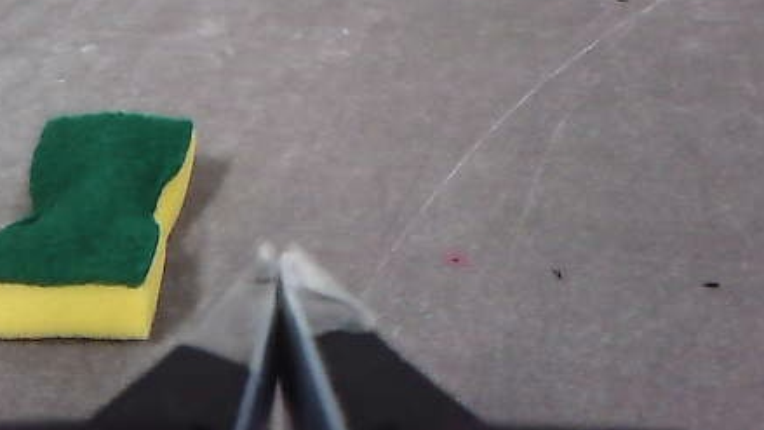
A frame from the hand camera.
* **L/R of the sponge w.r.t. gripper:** left
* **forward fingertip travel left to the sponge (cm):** 11
